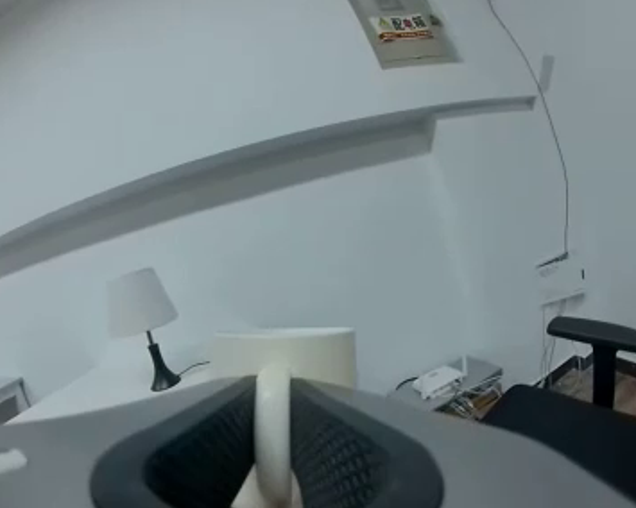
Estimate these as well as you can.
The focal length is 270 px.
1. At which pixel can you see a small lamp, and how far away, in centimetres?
(142, 310), 61 cm
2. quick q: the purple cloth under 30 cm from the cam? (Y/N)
I'd need a view that shows the purple cloth, and this one doesn't.
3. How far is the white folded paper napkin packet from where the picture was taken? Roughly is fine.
There isn't a white folded paper napkin packet in this view.
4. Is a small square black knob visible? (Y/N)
N
